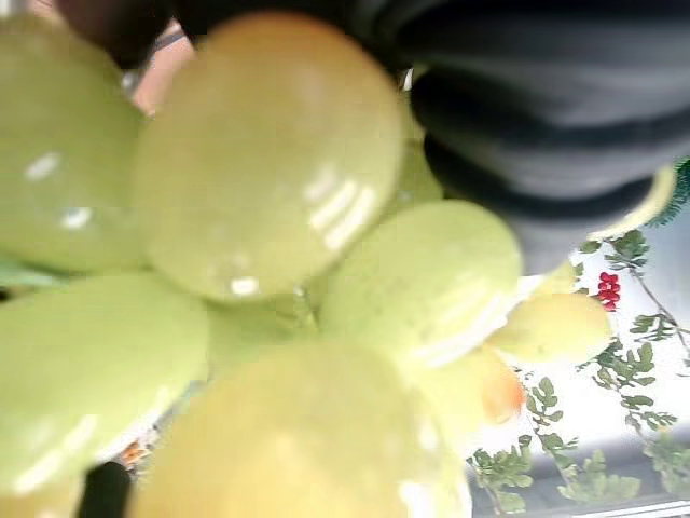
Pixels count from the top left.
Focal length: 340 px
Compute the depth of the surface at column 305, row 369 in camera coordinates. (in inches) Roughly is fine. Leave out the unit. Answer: 2
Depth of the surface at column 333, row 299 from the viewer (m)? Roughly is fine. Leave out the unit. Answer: 0.06
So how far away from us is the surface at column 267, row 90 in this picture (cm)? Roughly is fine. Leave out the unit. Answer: 4
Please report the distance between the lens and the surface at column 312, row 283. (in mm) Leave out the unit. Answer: 64
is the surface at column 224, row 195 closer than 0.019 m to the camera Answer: no
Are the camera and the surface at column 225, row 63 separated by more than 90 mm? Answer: no
